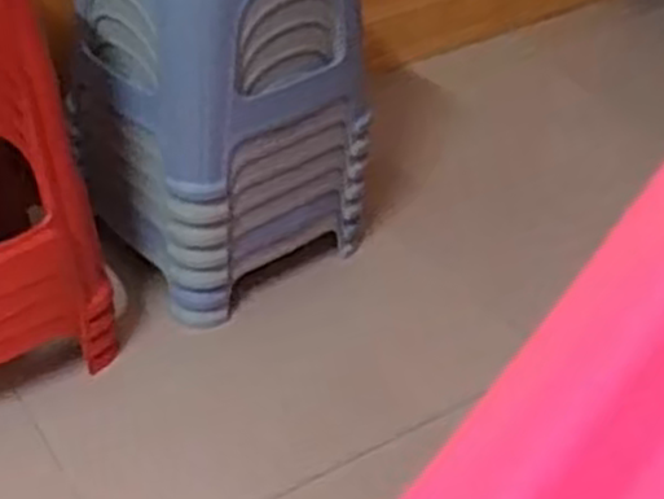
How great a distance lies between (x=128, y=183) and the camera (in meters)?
1.18

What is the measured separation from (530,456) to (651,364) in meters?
0.07

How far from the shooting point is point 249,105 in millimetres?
1089

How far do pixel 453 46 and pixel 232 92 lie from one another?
0.97 meters

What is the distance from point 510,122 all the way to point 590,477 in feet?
5.51

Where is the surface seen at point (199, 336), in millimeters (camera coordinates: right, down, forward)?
(-169, 110, 1208)

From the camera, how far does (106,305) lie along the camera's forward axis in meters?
1.12

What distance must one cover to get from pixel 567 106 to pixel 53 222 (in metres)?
1.35

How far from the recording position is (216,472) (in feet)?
3.40

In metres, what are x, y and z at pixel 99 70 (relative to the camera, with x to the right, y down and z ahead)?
(-0.280, -0.214, 1.142)

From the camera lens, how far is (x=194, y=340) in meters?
1.20

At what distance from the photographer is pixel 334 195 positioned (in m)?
1.27

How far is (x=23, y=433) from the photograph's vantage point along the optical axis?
107.0 cm

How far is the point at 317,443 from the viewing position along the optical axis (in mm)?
1038

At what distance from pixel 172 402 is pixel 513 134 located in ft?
3.88

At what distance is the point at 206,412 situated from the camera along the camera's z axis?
43.41 inches

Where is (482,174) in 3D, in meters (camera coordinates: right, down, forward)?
(0.300, -0.153, 2.127)
